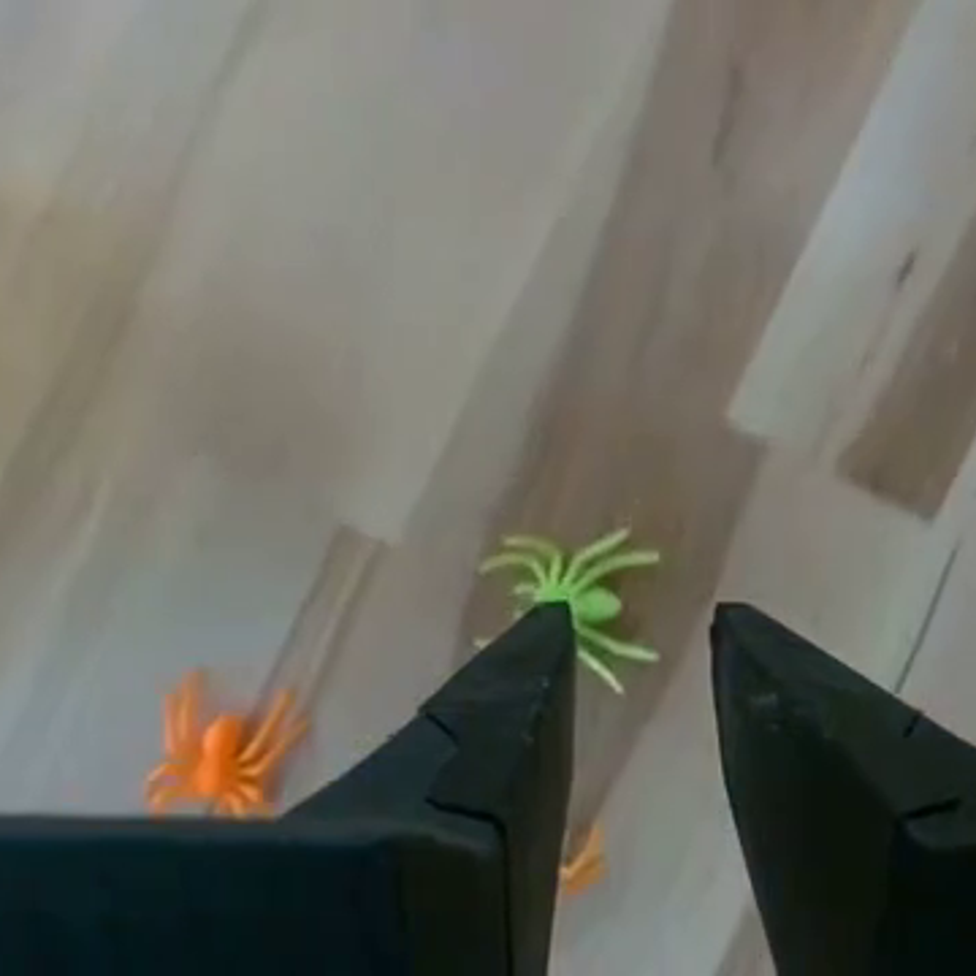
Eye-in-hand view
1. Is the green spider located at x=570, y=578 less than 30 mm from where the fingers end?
Nope.
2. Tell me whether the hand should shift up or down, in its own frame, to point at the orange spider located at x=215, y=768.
down
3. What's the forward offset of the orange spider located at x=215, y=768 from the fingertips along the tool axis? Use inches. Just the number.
1.5
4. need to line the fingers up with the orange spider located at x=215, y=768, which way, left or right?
left
